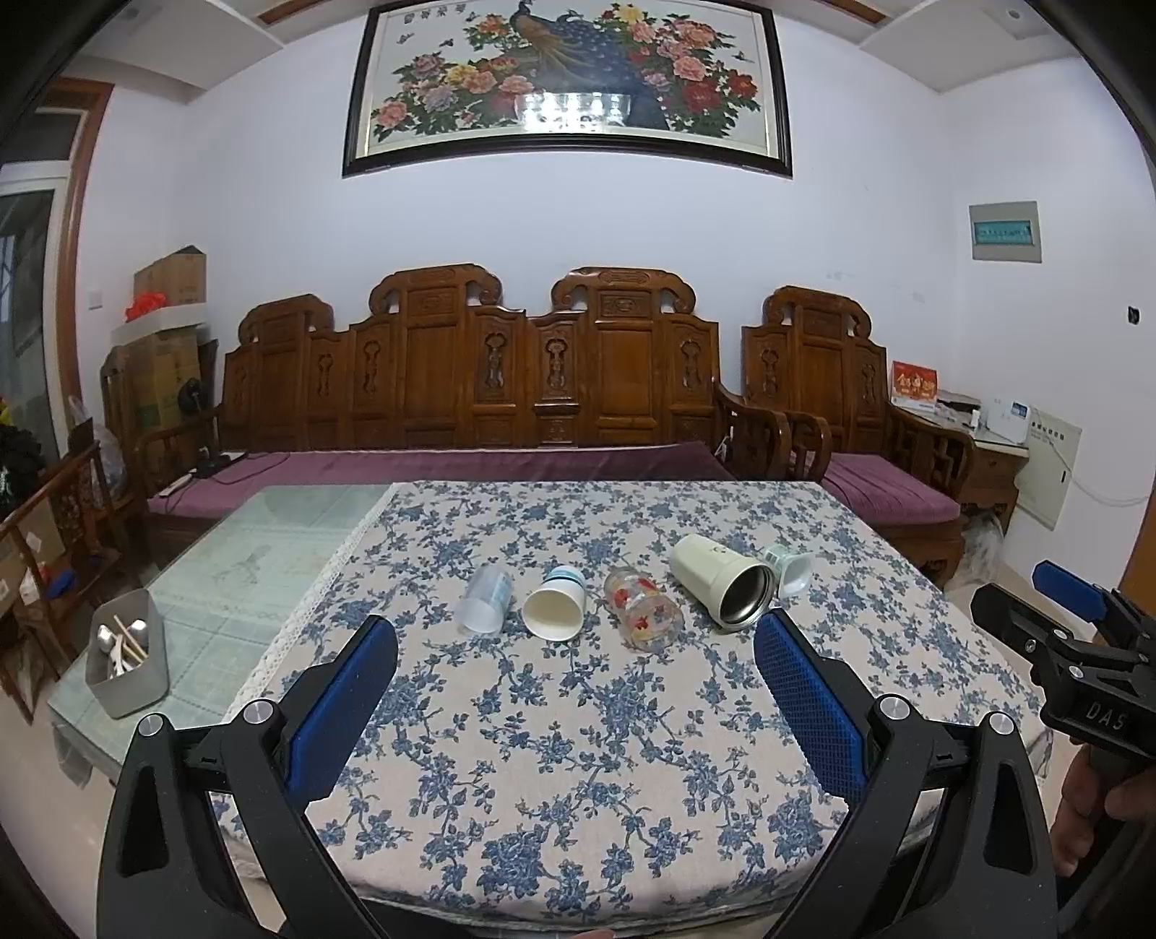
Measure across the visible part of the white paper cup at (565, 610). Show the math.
Real size: about 6.5 cm
Edge pixels: (539, 587), (581, 625)
Size in pixels = sqrt((581 - 539)^2 + (625 - 587)^2) = 57 px
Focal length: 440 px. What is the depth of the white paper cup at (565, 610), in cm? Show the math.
Depth = focal length * real size / size in pixels = 440 * 6.5 / 57 = 50.2 cm
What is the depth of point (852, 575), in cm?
60.8
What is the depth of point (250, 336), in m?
1.48
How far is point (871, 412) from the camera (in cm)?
154.8
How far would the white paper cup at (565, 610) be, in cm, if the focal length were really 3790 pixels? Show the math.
Depth = focal length * real size / size in pixels = 3790 * 6.5 / 57 = 432.2 cm
